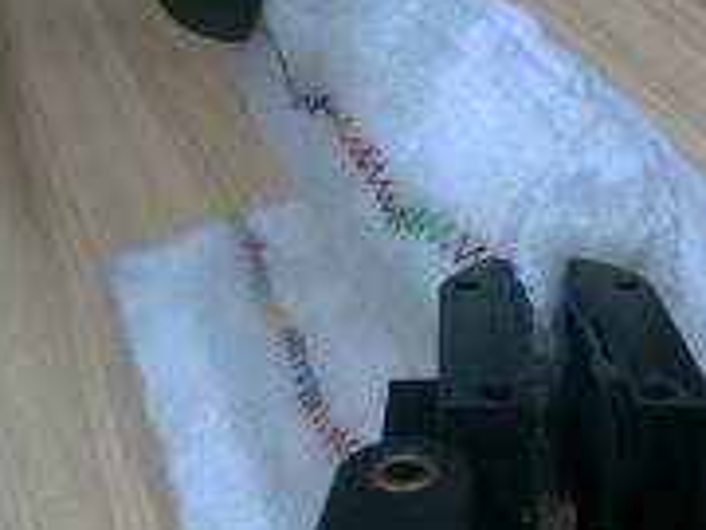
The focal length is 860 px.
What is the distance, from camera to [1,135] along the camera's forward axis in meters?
0.252

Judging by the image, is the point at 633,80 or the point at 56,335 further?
the point at 633,80

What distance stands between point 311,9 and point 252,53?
0.107 ft

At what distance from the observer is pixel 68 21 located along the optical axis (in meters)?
0.281

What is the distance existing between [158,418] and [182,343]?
0.019 metres

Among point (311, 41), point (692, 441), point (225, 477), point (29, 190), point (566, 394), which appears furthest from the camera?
point (29, 190)

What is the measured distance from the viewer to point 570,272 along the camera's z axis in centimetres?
9.3

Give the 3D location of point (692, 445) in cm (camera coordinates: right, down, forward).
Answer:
(2.9, 1.5, 6.9)

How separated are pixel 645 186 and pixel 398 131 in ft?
0.111

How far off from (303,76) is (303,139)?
11mm

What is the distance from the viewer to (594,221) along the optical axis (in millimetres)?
93

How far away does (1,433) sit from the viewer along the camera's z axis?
19.5cm

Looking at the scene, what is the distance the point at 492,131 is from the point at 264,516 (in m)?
0.106

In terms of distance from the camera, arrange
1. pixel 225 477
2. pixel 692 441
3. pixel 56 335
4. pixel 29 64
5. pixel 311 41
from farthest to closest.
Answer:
pixel 29 64, pixel 56 335, pixel 225 477, pixel 311 41, pixel 692 441

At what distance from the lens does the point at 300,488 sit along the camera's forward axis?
18.0cm

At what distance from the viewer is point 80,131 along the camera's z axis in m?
0.250

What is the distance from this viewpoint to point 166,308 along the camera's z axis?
21.2 centimetres

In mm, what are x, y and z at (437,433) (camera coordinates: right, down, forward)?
(8, 15, 74)

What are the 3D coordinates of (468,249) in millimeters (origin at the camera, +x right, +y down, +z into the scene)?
(14, -2, 99)

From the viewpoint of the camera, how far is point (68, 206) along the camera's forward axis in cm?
23.4

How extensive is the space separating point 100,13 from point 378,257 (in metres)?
0.202

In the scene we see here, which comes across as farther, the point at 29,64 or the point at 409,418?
the point at 29,64

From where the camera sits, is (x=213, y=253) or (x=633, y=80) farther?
(x=633, y=80)
